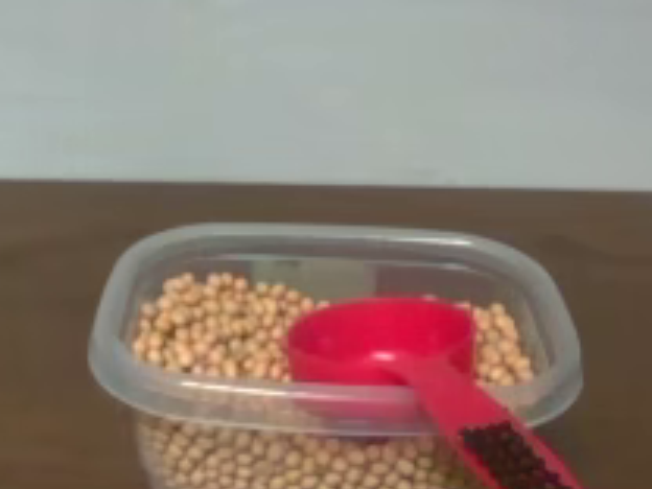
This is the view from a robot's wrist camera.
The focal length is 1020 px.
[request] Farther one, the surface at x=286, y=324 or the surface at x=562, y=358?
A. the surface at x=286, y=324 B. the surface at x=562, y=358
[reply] A
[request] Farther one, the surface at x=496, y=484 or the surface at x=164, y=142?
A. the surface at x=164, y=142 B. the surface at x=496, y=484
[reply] A
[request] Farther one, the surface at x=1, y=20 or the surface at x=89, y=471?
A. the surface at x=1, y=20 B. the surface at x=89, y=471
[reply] A
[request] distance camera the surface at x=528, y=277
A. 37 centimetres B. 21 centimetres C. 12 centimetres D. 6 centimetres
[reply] A
